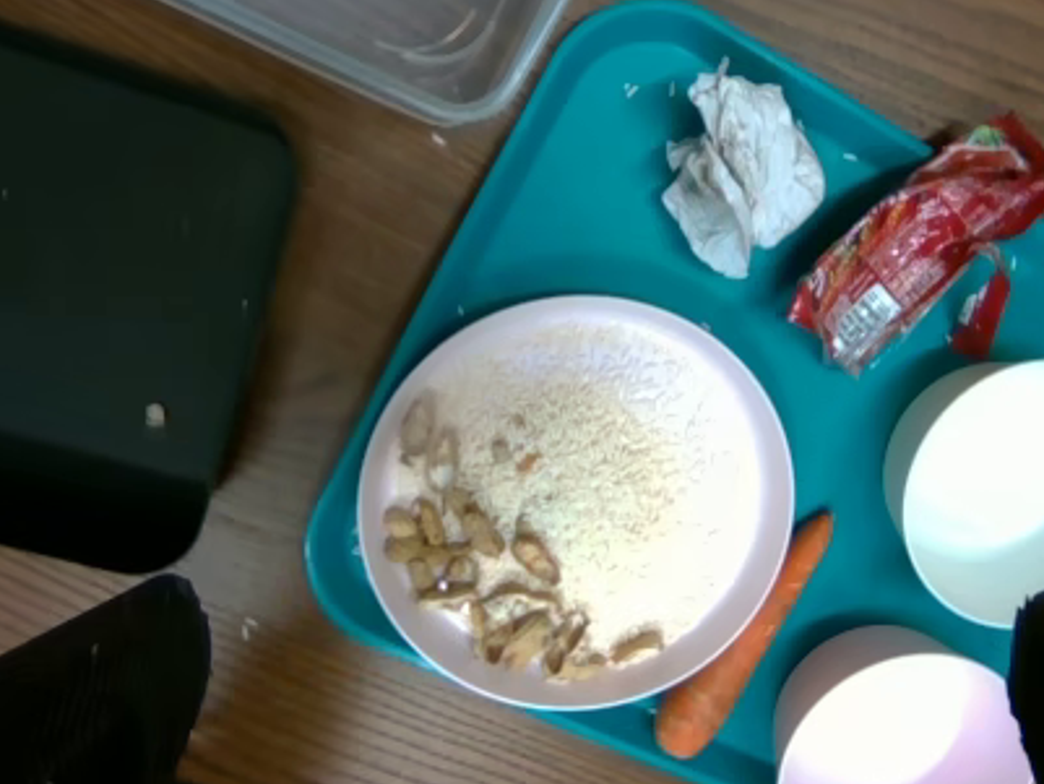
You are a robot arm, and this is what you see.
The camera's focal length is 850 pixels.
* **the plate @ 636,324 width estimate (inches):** 7
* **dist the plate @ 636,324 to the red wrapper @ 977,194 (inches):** 6
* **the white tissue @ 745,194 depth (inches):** 13
